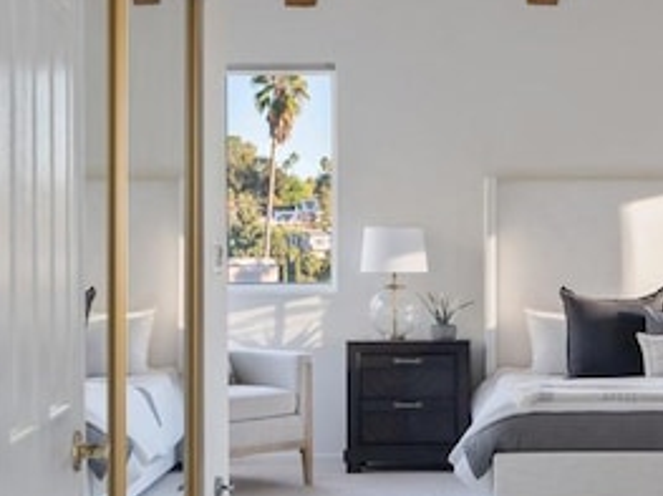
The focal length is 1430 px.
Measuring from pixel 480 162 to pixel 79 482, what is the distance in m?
5.91

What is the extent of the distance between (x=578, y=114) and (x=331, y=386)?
2.06m

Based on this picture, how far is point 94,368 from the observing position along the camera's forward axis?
126 inches

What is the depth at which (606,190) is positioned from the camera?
25.8 ft

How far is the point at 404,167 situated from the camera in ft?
26.3

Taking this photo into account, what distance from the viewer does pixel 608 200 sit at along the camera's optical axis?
7.87 metres

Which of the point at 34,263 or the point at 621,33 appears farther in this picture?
the point at 621,33

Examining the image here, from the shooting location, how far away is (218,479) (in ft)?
14.3

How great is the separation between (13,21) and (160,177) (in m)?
1.86

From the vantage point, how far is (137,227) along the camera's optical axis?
11.6ft

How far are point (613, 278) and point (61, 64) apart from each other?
6.03 m

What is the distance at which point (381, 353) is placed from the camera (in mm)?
7490

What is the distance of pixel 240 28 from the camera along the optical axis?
802 centimetres

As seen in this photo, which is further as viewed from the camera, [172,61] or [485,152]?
[485,152]

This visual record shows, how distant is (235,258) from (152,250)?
451cm

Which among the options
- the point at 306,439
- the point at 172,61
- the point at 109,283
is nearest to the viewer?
the point at 109,283

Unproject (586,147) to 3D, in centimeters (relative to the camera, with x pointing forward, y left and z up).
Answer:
(793, -142, 56)

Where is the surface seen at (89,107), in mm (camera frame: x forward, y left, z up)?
(3150, 518, 305)

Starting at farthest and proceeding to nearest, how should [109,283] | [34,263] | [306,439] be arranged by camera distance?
[306,439] → [109,283] → [34,263]

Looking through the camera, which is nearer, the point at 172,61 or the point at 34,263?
the point at 34,263

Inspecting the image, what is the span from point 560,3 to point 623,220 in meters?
1.26

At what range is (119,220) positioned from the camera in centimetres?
337

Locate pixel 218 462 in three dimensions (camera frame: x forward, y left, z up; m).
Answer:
(4.42, 0.34, -0.65)
